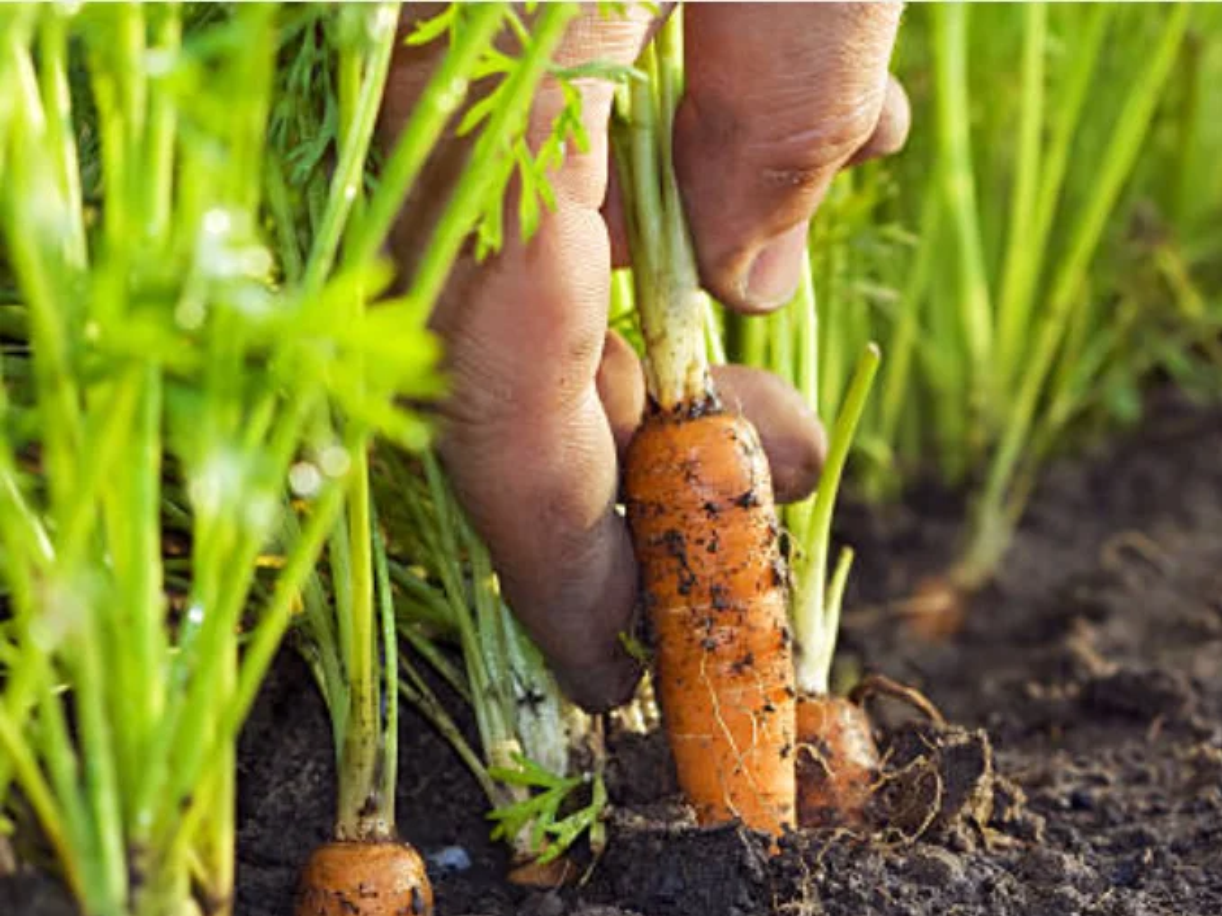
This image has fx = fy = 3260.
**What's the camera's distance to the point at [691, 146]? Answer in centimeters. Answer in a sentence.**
The camera is separated from the point at [691, 146] by 41.0 cm.

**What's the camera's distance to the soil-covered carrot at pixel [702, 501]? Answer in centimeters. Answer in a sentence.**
The camera is separated from the soil-covered carrot at pixel [702, 501] by 41.3 cm.

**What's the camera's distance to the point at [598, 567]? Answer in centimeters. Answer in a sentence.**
The camera is separated from the point at [598, 567] by 41.5 cm.

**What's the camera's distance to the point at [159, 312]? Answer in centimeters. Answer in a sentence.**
The camera is separated from the point at [159, 312] by 31.5 cm.

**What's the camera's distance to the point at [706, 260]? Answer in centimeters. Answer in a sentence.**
The camera is separated from the point at [706, 260] by 41.4 cm.

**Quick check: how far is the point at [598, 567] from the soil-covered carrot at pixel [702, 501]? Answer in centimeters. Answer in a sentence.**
Between the point at [598, 567] and the soil-covered carrot at pixel [702, 501], the distance is 1.6 cm.

